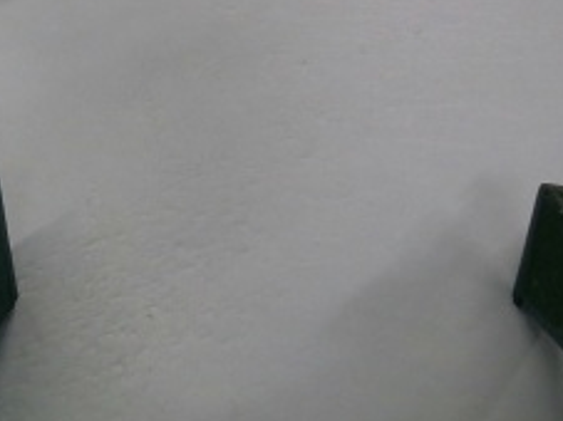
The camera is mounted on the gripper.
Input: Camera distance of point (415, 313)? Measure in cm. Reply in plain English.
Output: The photo places point (415, 313) at a depth of 10.1 centimeters.
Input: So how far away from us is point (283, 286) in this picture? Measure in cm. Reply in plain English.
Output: From where the picture was taken, point (283, 286) is about 10.0 centimeters away.
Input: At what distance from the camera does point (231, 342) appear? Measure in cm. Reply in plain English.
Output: The estimated depth of point (231, 342) from the camera is 9.5 centimeters.
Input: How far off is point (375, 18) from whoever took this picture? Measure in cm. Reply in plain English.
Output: Point (375, 18) sits 13.1 centimeters from the camera.
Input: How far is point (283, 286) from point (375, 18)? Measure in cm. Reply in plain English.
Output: Straight-line distance, point (283, 286) to point (375, 18): 7.1 centimeters.
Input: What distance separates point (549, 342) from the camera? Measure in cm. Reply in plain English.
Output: The distance from the camera to point (549, 342) is 10.2 centimeters.
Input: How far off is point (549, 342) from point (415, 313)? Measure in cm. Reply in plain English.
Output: The segment joining point (415, 313) and point (549, 342) has a length of 2.5 centimeters.
